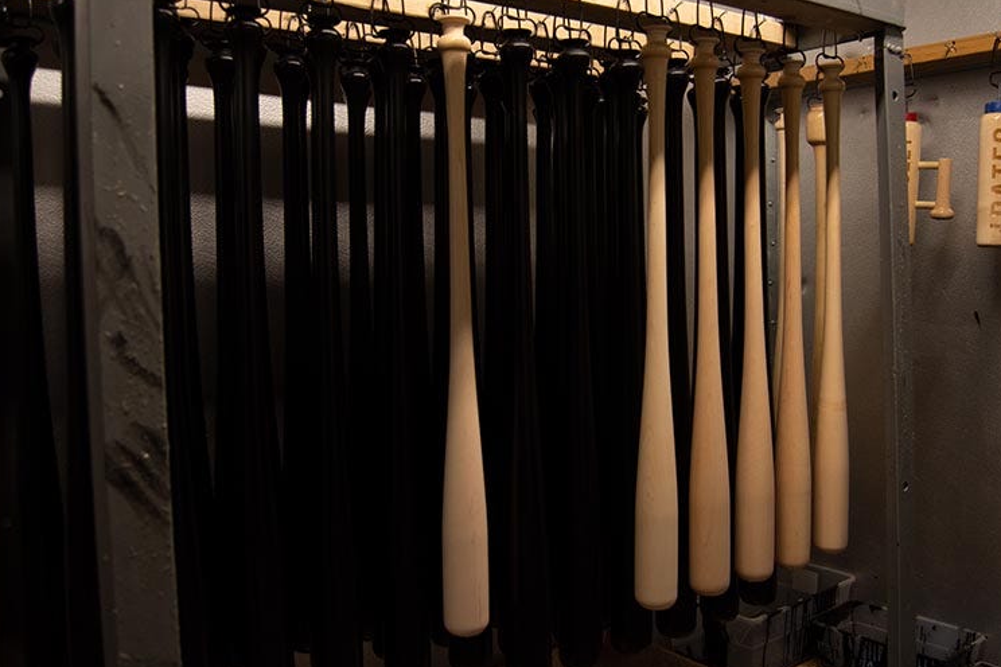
Which lies at the greater depth: the plastic crate @ [869, 643] or the gray metal post @ [895, 359]?
Answer: plastic crate
